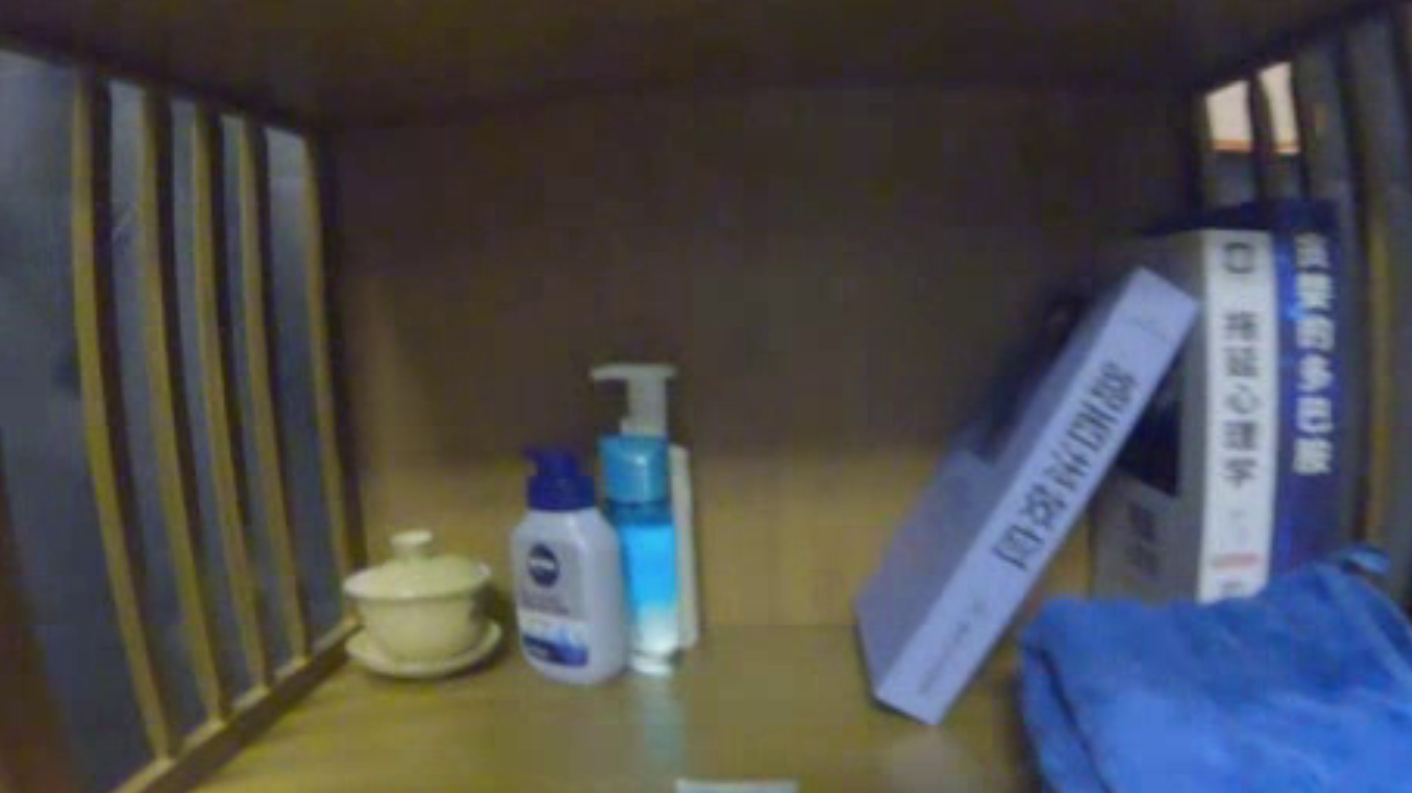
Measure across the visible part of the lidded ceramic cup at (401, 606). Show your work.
True size: about 8.8 cm
Opposite edges: (346, 606), (499, 606)
Apparent size = 499 - 346 = 153 px
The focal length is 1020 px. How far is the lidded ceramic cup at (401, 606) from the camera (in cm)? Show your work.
Distance from the camera = focal length * true size / apparent size = 1020 * 8.8 / 153 = 58.7 cm
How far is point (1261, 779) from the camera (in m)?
0.278
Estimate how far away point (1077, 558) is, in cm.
59.9
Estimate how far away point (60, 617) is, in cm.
66.6
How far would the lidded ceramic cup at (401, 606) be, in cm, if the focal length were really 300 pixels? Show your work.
Distance from the camera = focal length * true size / apparent size = 300 * 8.8 / 153 = 17.3 cm
